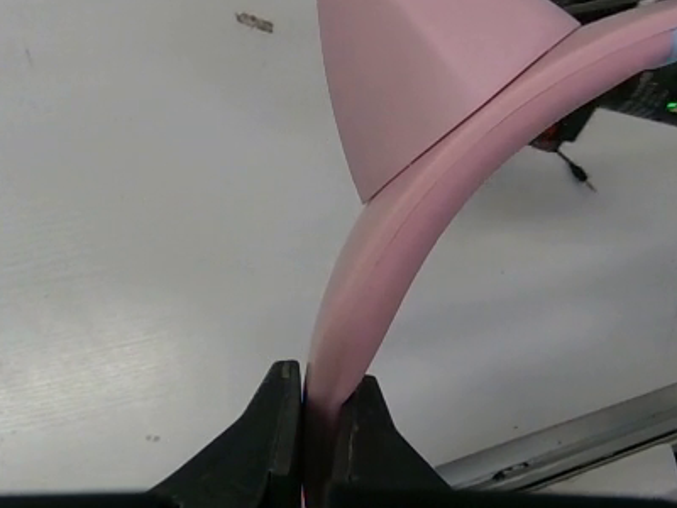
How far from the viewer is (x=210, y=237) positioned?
512 millimetres

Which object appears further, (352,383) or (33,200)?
(33,200)

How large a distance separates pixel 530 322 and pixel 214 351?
0.873ft

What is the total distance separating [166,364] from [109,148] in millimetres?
168

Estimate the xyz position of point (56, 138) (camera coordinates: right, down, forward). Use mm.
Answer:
(-207, -85, 501)

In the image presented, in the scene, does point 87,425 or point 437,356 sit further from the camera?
point 437,356

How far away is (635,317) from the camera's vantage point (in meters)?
0.588

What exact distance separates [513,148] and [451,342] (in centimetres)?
44.1

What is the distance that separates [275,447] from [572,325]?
527 millimetres

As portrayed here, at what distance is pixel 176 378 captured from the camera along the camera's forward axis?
484mm

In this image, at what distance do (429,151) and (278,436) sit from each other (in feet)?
0.178

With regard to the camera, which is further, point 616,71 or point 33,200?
point 33,200

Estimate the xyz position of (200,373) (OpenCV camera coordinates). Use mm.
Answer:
(-102, 88, 488)

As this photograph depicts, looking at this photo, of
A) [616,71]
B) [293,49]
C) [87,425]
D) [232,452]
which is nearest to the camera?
[232,452]

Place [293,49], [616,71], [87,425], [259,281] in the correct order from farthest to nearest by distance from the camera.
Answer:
[293,49] → [259,281] → [87,425] → [616,71]

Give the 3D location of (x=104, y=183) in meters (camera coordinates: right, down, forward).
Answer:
(-0.173, -0.051, 0.501)

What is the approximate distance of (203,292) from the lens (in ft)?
1.647

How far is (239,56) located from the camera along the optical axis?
1.803ft

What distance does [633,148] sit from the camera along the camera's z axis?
0.627 m

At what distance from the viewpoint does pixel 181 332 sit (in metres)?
0.492

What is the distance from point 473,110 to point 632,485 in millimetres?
539

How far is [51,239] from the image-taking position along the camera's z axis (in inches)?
19.04

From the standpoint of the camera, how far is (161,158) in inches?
20.32
